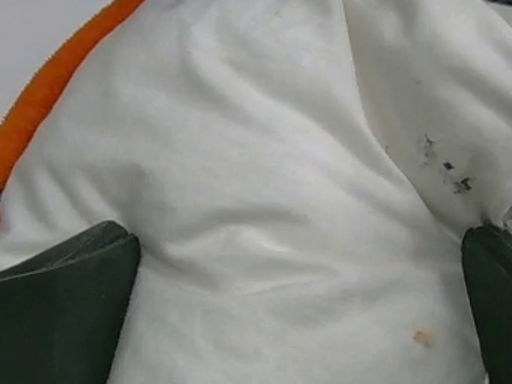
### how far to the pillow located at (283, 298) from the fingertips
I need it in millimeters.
Approximately 30 mm.

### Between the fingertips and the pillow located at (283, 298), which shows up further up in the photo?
The fingertips.

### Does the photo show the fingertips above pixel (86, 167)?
No.

